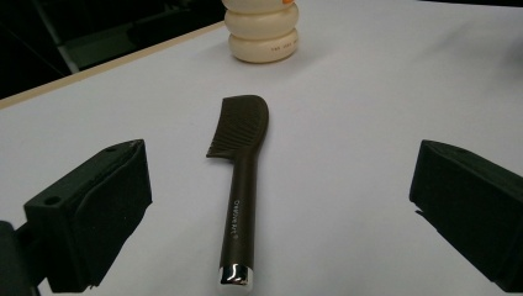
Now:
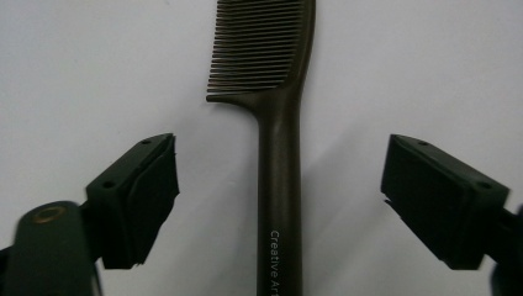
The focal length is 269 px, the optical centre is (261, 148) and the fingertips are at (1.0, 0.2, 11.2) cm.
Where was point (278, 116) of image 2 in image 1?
[244, 158]
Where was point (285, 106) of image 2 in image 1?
[249, 153]
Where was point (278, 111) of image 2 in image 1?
[244, 155]
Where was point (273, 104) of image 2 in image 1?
[242, 152]
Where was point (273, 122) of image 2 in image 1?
[241, 159]
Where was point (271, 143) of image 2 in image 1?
[239, 168]
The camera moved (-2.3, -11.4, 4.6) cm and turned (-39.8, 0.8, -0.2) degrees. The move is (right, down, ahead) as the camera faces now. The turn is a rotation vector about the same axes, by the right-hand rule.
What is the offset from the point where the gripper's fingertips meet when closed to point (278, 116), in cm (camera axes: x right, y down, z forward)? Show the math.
Match in image 1: (244, 158)
Lens distortion: small
With the camera's turn undone = (244, 158) rotated by (39.8, -0.8, 0.2) degrees = (235, -60)
Shift in y = -60 - 116 = -176 px
Pixels from centre = -60 - 148 = -208 px
Depth = (focal length · move down - pixels from centre · move ahead) / shift = (269 · (-11.4) - (-208) · 4.6) / (-176) = (-3066.6 - (-956.8)) / (-176) = -2109.8 / (-176) = 12.0 cm
Right of the camera = (x - centre x) · depth / focal length = (278 - 261) · 12.0 / 269 = 0.8 cm
Down from the camera = (y - centre y) · depth / focal length = (116 - 148) · 12.0 / 269 = -1.4 cm
Offset = (right, down, depth) - fingertips = (0.8, -1.4, 12.0) - (1.0, 0.2, 11.2) = (-0.2, -1.6, 0.8) cm
Would the fingertips close on that exact spot? maybe
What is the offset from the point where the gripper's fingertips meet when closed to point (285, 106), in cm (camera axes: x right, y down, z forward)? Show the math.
Match in image 1: (249, 153)
Lens distortion: small
With the camera's turn undone = (249, 153) rotated by (39.8, -0.8, 0.2) degrees = (242, -68)
Shift in y = -68 - 106 = -174 px
Pixels from centre = -68 - 148 = -216 px
Depth = (focal length · move down - pixels from centre · move ahead) / shift = (269 · (-11.4) - (-216) · 4.6) / (-174) = (-3066.6 - (-993.6)) / (-174) = -2073 / (-174) = 11.9 cm
Right of the camera = (x - centre x) · depth / focal length = (285 - 261) · 11.9 / 269 = 1.1 cm
Down from the camera = (y - centre y) · depth / focal length = (106 - 148) · 11.9 / 269 = -1.9 cm
Offset = (right, down, depth) - fingertips = (1.1, -1.9, 11.9) - (1.0, 0.2, 11.2) = (0.1, -2.1, 0.7) cm
Would the fingertips close on that exact spot? maybe
